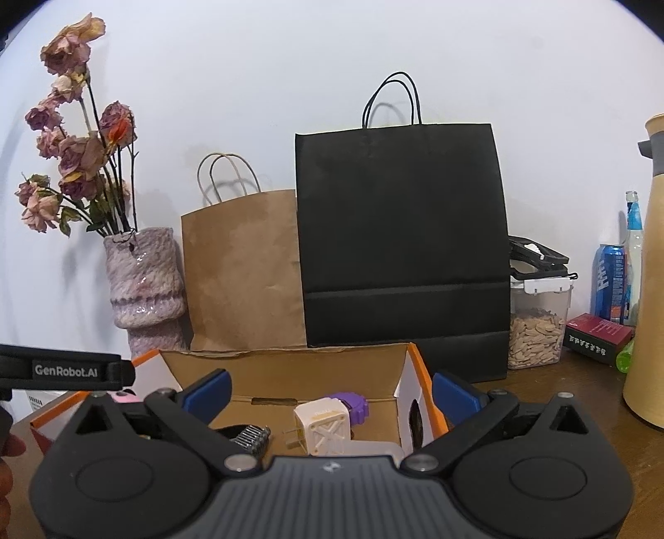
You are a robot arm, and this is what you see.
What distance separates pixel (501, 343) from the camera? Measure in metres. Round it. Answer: I'd estimate 0.34m.
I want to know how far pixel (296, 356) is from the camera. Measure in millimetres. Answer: Looks like 340mm.
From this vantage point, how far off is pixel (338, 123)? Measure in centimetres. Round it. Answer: Approximately 42cm.
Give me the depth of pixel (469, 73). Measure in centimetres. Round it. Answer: Looks like 37cm.
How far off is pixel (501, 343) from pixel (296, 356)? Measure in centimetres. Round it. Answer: About 25cm, straight-line.
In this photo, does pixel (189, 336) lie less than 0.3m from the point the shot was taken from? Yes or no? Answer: no
